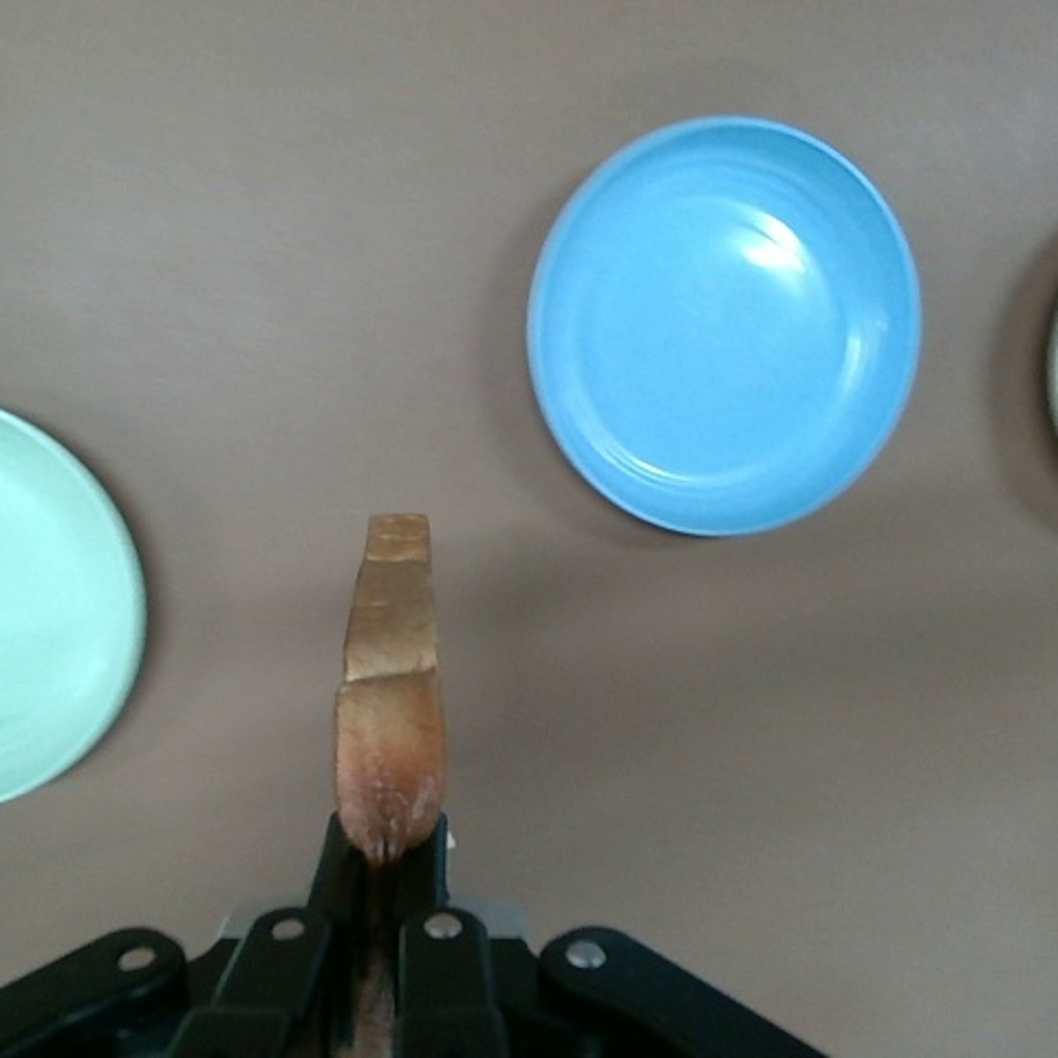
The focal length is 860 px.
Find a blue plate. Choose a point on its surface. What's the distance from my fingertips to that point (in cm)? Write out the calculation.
Where the fingertips would meet: pixel (385, 861), depth: about 16.4 cm
Blue plate: pixel (728, 303), depth: about 42.3 cm
Ahead = object depth - fingertip depth = 42.3 - 16.4 = 25.9 cm
Right of the fingertips: about 15.4 cm
Down from the fingertips: about -17.9 cm
Total distance = sqrt(ahead^2 + right^2 + down^2) = sqrt(25.9^2 + 15.4^2 + (-17.9)^2) = 35.0 cm
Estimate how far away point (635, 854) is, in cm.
47.5
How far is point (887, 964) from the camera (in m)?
0.51
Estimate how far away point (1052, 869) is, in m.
0.51
